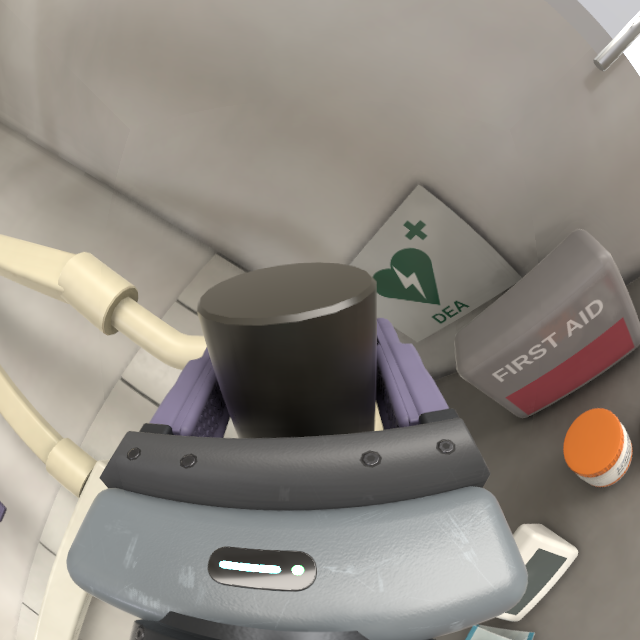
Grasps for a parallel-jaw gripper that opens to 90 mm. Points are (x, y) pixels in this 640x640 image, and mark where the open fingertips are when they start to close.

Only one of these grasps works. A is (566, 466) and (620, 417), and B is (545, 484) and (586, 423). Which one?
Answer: A

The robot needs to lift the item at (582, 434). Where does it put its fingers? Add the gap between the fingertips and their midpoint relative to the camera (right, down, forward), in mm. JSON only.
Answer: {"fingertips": [[571, 476], [622, 417]], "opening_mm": 90, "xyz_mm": [316, 146, 182]}

